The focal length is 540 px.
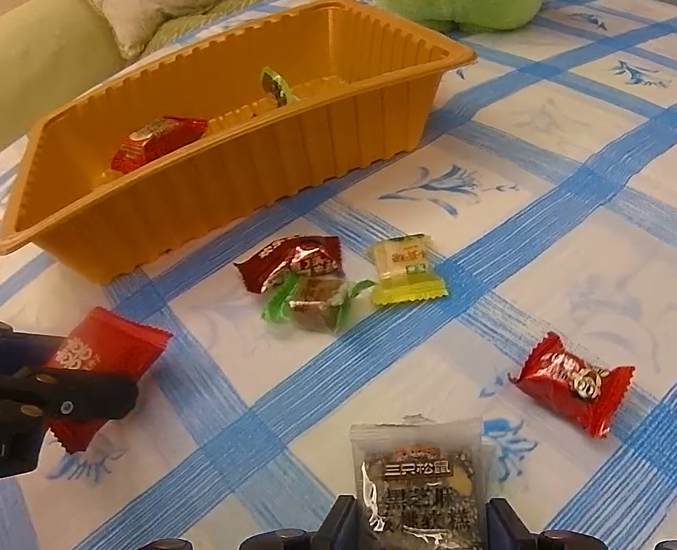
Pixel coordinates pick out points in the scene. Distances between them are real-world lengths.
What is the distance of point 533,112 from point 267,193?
18.2cm

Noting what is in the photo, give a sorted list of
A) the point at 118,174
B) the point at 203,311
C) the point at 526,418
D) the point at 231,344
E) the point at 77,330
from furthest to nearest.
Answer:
1. the point at 118,174
2. the point at 203,311
3. the point at 231,344
4. the point at 77,330
5. the point at 526,418

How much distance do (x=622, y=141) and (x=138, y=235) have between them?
0.948 ft

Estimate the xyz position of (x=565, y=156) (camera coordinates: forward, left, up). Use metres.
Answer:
(0.297, -0.130, 0.074)

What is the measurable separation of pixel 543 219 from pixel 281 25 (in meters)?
0.284

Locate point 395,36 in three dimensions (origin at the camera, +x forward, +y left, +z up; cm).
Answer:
(34.0, -3.2, 16.2)

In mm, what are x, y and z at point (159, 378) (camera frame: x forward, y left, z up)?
(240, 84, -44)

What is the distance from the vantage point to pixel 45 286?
325 mm

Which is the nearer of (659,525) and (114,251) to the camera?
(659,525)

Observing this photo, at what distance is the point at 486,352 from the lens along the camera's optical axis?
0.209 metres

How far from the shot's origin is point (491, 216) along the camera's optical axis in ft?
0.888

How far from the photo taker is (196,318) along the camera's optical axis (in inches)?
10.32

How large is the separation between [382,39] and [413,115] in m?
0.091

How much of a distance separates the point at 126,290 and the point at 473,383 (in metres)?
0.199

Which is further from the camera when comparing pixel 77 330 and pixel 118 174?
pixel 118 174

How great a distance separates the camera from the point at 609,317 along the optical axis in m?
0.208

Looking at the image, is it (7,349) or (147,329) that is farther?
(147,329)

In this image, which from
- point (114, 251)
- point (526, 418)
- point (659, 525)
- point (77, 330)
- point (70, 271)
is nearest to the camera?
point (659, 525)

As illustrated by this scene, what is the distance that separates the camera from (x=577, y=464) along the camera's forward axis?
0.165 metres

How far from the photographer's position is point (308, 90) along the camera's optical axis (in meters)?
0.436

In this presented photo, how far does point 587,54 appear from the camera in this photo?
41.0cm

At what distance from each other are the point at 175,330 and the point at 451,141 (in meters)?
0.199

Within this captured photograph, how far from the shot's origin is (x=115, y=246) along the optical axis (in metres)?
0.283
